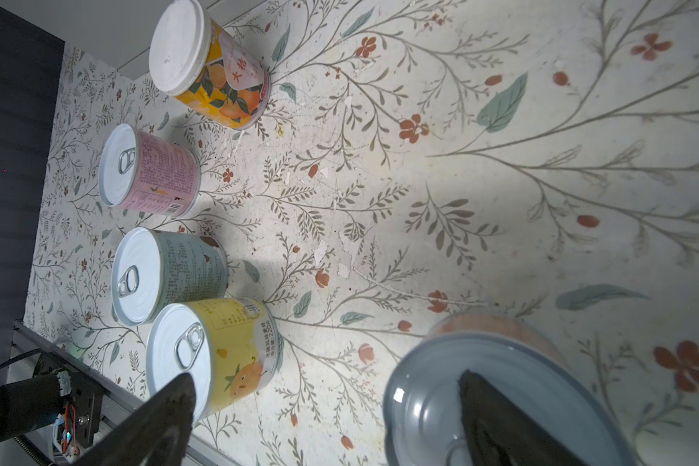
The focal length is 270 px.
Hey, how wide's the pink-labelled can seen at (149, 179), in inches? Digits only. 2.7
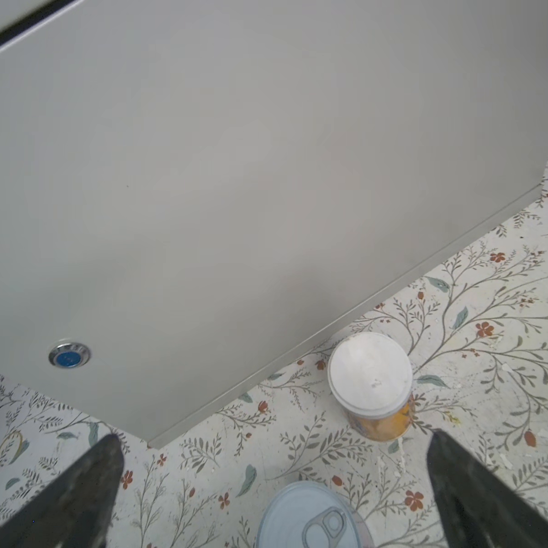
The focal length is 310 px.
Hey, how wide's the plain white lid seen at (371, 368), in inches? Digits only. 2.5
